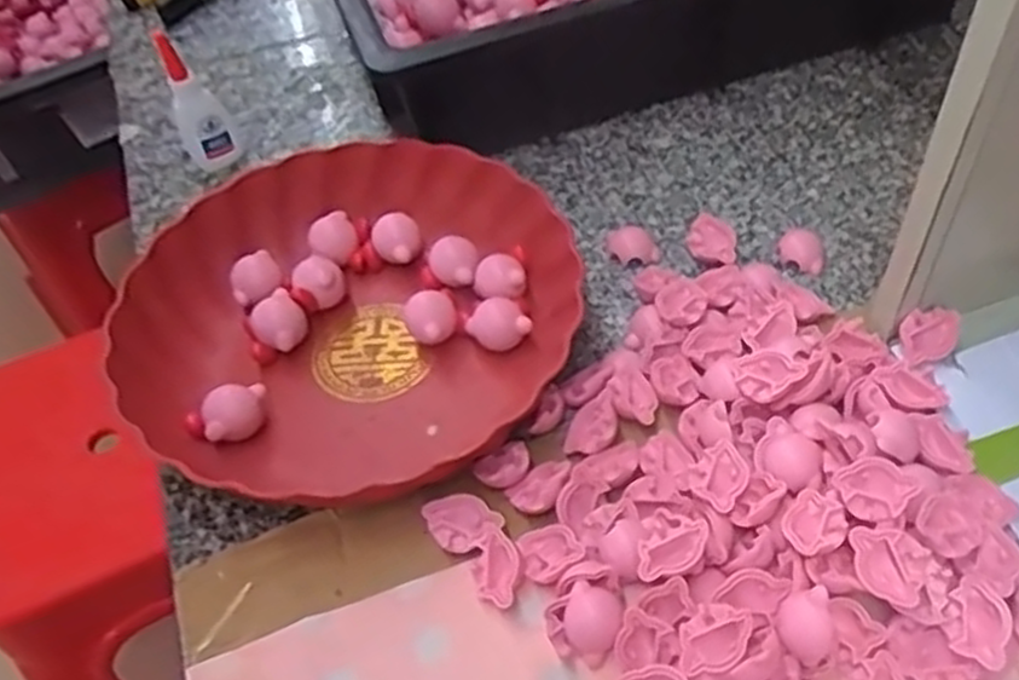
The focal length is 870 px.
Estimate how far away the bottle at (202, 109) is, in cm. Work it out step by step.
Edges: (162, 29), (220, 170)
True size ~ 9.8 cm
Apparent size = sqrt((220 - 162)**2 + (170 - 29)**2) = 152 px
Depth = focal length * true size / apparent size = 870 * 9.8 / 152 = 56.1 cm
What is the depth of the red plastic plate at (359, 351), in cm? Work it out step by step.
Edges: (108, 322), (581, 322)
True size ~ 26.3 cm
Apparent size = 581 - 108 = 473 px
Depth = focal length * true size / apparent size = 870 * 26.3 / 473 = 48.4 cm
